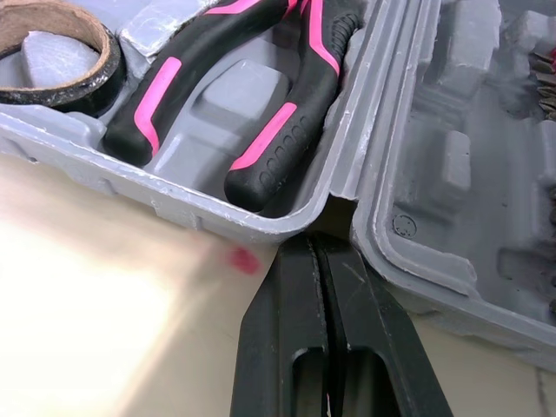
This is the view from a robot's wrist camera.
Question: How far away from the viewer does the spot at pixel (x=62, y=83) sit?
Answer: about 8.8cm

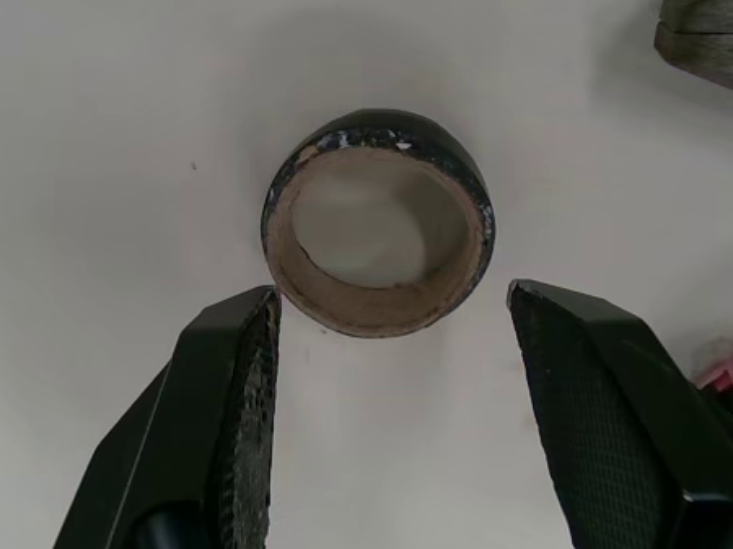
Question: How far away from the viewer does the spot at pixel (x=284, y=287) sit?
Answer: about 12.0cm

